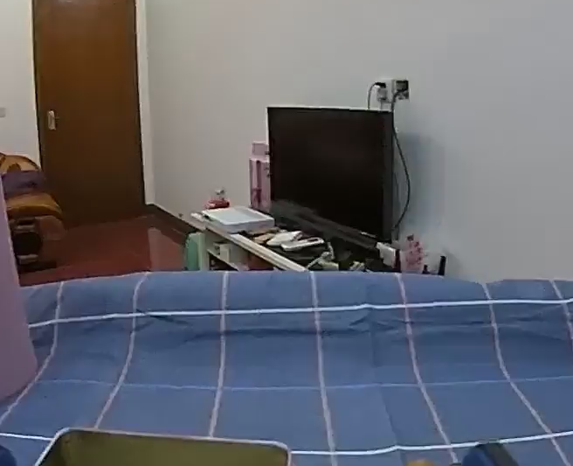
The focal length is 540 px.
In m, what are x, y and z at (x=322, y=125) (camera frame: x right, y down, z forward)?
(0.138, -0.402, 1.970)

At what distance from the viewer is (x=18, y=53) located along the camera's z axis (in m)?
3.691

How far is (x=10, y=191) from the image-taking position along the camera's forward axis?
10.473 feet

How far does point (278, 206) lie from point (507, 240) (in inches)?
43.35

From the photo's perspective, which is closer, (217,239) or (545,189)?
(545,189)

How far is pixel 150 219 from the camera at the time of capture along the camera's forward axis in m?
4.428

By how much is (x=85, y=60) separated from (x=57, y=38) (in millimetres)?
309

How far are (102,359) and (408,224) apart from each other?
4.963 feet

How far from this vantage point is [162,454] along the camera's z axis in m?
0.302

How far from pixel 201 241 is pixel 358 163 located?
1057mm

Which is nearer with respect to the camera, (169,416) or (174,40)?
(169,416)

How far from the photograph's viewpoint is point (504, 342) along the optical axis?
485 mm

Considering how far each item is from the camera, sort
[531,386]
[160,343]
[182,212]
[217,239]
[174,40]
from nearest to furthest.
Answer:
[531,386] < [160,343] < [217,239] < [174,40] < [182,212]

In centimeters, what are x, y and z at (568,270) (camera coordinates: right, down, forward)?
(75.9, 8.1, 129.1)

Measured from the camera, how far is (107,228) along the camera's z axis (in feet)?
13.575

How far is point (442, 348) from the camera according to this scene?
48.4 centimetres

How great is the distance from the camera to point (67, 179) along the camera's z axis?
409.8 cm
